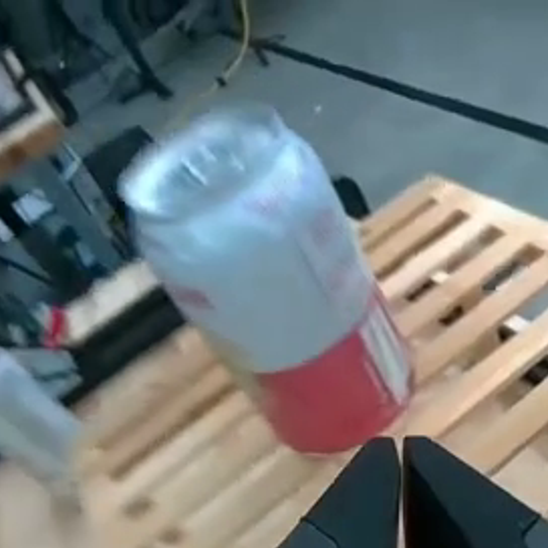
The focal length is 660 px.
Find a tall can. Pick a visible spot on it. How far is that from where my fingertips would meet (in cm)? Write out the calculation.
Where the fingertips would meet: pixel (411, 471), depth ≈ 10.9 cm
Tall can: pixel (244, 230), depth ≈ 18.6 cm
Forward = object depth - fingertip depth = 18.6 - 10.9 = 7.7 cm
Right of the fingertips ≈ -4.0 cm
Down from the fingertips ≈ -5.5 cm
Total distance = √(forward² + right² + down²) = √(7.7² + (-4.0)² + (-5.5)²) = 10.3 cm
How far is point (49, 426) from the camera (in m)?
0.494
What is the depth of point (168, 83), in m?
4.070
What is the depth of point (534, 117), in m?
2.293
